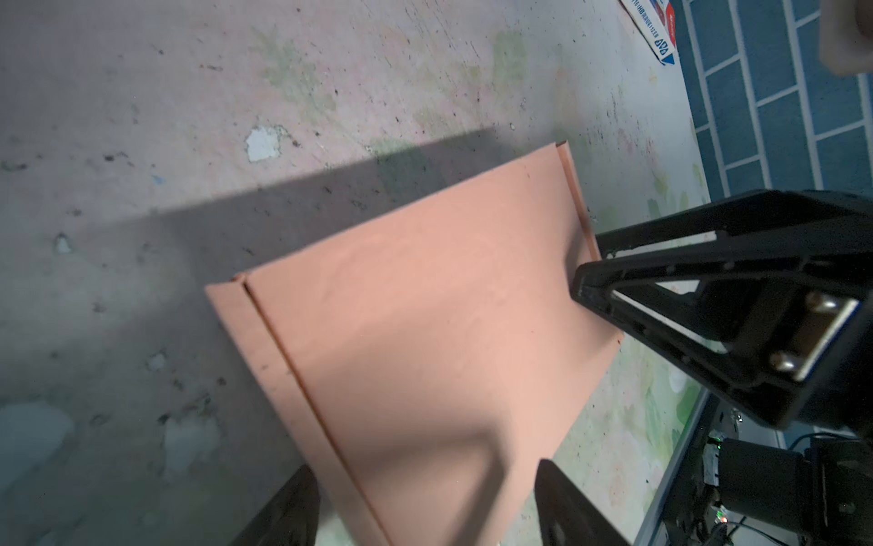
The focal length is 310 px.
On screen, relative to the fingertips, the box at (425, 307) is higher.
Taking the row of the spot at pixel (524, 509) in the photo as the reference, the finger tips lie above it.
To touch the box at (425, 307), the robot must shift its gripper 1 mm to the right, 44 mm up and 20 mm forward.
